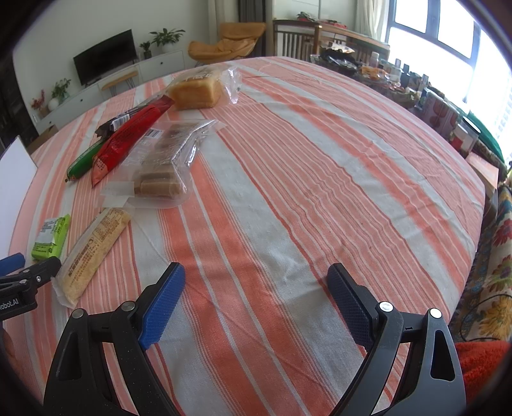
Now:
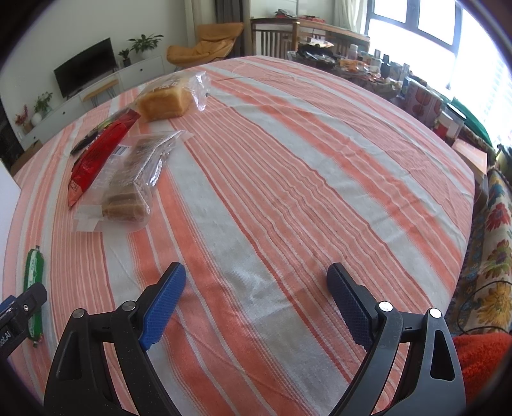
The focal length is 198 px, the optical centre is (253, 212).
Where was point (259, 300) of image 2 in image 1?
[292, 281]
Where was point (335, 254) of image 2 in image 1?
[361, 244]
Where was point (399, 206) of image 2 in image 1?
[416, 207]
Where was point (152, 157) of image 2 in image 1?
[188, 141]
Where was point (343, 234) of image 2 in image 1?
[368, 227]
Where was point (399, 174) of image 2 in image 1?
[416, 178]
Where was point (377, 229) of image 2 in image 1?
[397, 226]
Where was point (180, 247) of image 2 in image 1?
[215, 228]
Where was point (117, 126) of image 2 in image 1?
[151, 110]
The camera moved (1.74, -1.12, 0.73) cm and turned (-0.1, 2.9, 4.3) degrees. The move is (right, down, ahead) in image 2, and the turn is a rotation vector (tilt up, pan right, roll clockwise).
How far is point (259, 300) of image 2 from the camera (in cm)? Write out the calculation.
Same point in image 1: (292, 281)
Lens distortion: too large to triangulate
Depth ≈ 10.6 cm
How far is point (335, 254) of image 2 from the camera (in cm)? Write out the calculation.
Same point in image 1: (361, 244)
Lens distortion: too large to triangulate
Depth ≈ 12.1 cm
